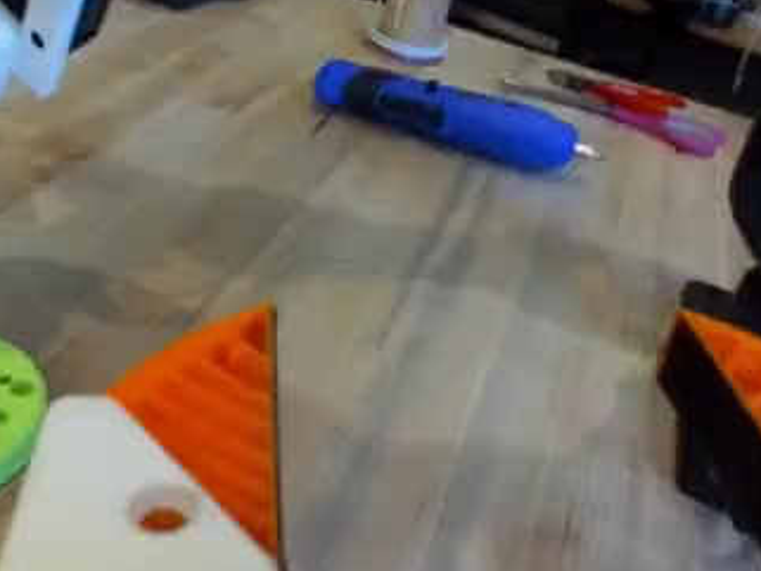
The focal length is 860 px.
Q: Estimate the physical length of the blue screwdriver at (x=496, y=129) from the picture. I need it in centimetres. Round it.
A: 24 centimetres
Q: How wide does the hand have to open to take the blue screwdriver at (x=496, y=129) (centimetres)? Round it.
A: 4 centimetres
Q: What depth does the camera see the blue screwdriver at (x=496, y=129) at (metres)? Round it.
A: 0.64 metres
